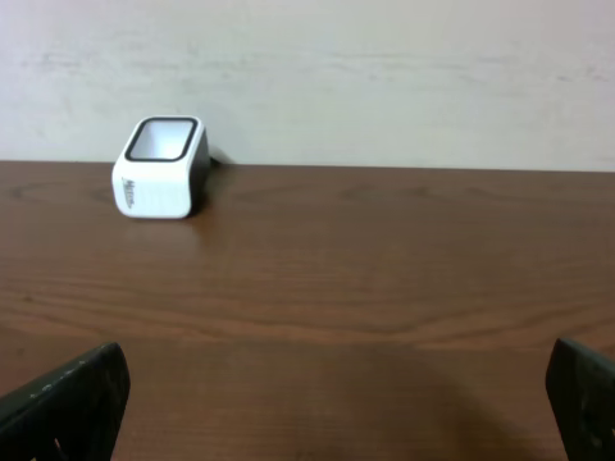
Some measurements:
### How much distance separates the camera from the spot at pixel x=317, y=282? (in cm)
approximately 38.0 centimetres

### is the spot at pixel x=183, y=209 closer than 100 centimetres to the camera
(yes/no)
yes

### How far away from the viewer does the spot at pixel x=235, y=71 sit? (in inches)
approximately 21.7 inches

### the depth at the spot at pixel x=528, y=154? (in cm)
approximately 56.3 centimetres

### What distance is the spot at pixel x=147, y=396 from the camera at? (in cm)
approximately 28.3 centimetres

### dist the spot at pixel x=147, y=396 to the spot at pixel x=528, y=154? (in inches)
approximately 21.5 inches

